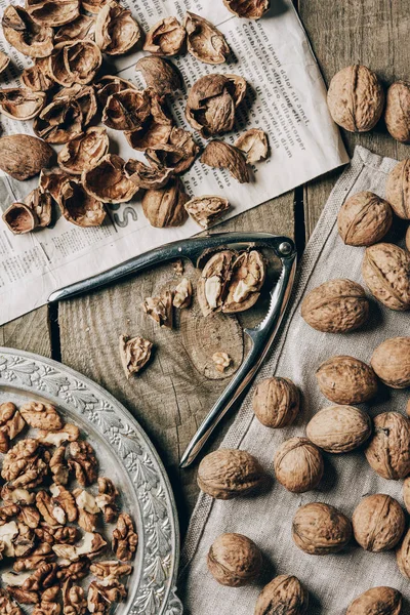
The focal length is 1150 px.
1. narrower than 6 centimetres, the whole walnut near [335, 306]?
Yes
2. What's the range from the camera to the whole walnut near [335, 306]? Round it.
70 centimetres
